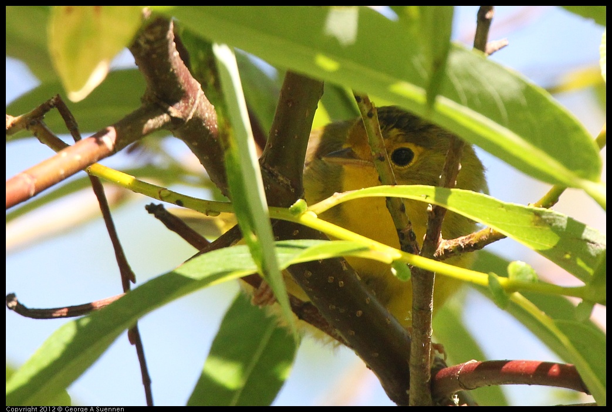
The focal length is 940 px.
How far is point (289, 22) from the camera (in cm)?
15.1
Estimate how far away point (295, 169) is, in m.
0.22
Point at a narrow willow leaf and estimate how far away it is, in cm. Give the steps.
Position in the image: (406, 83)
Opposite edges: (158, 9), (599, 159)
Size in pixels = √((599 − 158)² + (159 − 9)²) = 466 px
True size ≈ 7.6 cm
Depth = focal length × true size / size in pixels = 940 × 7.6 / 466 = 15.3 cm
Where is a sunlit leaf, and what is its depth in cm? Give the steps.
Position in the image: (88, 42)
Opposite edges: (61, 79), (117, 5)
Size in pixels = √((117 − 61)² + (79 − 5)²) = 93 px
True size ≈ 1.4 cm
Depth = focal length × true size / size in pixels = 940 × 1.4 / 93 = 14.2 cm
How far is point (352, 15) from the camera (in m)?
0.15
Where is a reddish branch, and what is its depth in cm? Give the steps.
Position in the image: (506, 375)
Opposite edges: (435, 379), (578, 372)
Size in pixels = √((578 − 435)² + (379 − 372)²) = 143 px
True size ≈ 3.2 cm
Depth = focal length × true size / size in pixels = 940 × 3.2 / 143 = 21.0 cm
